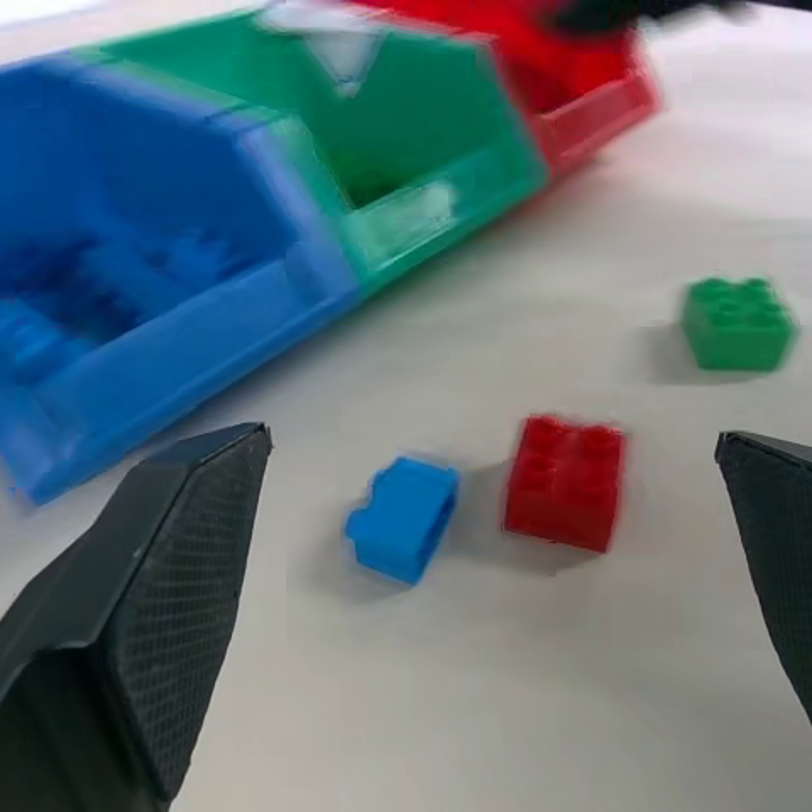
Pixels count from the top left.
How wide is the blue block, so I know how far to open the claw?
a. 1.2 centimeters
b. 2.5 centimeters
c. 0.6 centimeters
b. 2.5 centimeters
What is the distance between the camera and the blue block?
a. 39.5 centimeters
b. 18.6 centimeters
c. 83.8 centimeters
b. 18.6 centimeters
